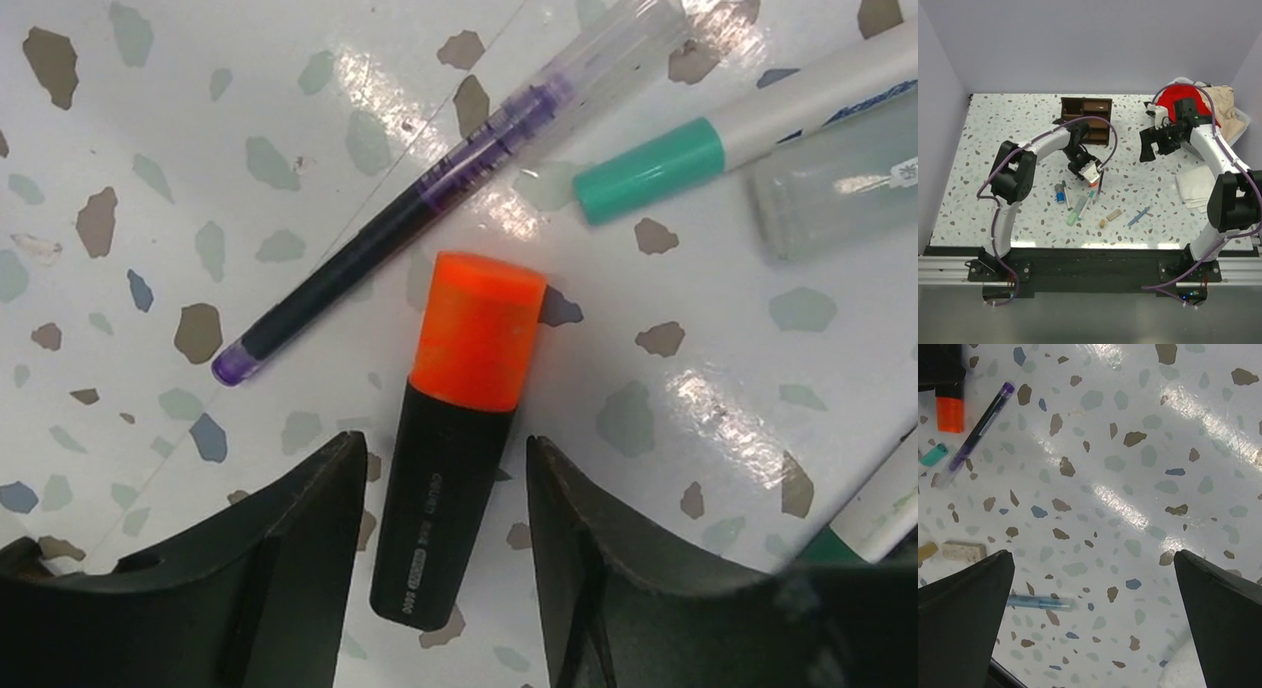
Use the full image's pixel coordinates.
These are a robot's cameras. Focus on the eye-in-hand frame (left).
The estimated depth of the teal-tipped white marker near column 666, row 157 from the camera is 4.8 inches.
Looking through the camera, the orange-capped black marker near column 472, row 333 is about 5.2 inches away.
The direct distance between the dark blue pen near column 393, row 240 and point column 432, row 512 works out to 2.7 inches.
